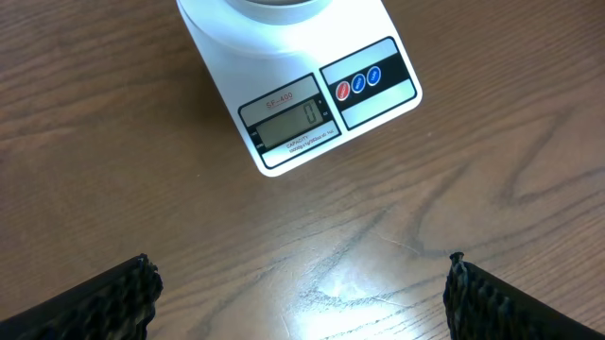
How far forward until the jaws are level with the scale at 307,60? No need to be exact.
approx. 19 cm
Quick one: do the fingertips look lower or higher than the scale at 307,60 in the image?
lower
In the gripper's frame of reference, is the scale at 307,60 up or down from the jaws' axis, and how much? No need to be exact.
up 4 cm
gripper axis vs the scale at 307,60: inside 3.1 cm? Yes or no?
no
